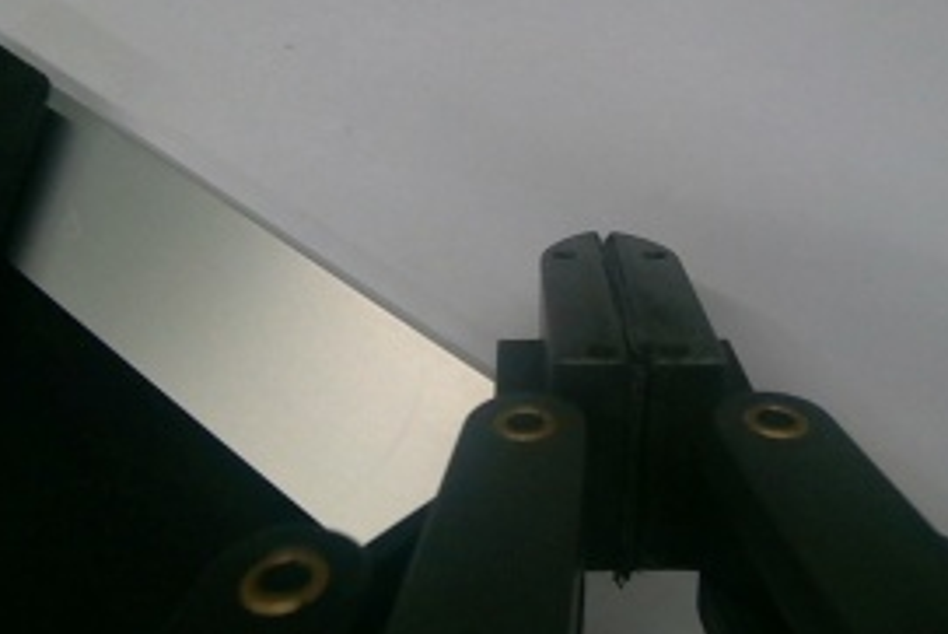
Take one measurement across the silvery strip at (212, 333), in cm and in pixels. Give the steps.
Real size ≈ 3.0 cm
Edge pixels: (170, 395), (278, 240)
Size in pixels = √((278 − 170)² + (395 − 240)²) = 189 px
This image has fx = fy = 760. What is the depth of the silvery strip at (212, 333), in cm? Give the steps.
Distance = focal length × real size / size in pixels = 760 × 3.0 / 189 = 12.1 cm
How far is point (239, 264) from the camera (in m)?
0.131
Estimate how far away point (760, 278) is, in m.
0.123
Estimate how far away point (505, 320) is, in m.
0.122
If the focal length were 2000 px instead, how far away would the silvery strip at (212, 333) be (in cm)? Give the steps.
Distance = focal length × real size / size in pixels = 2000 × 3.0 / 189 = 31.7 cm
